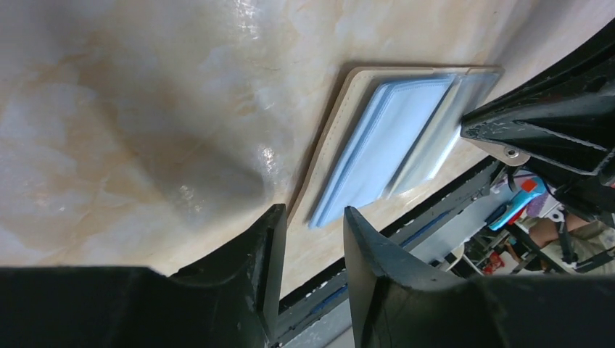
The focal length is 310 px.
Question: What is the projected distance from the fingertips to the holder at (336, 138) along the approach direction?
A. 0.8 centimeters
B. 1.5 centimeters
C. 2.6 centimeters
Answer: C

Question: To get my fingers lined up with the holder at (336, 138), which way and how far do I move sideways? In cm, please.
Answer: right by 1.1 centimeters

